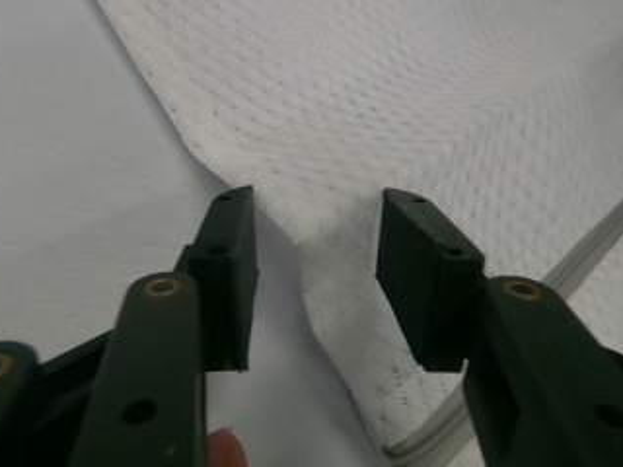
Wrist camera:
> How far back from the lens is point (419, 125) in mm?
147 mm
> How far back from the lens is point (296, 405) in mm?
110 mm
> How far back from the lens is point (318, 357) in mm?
116 mm
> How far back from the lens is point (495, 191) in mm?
151 mm
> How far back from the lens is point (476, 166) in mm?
150 mm
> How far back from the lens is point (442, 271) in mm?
75 mm
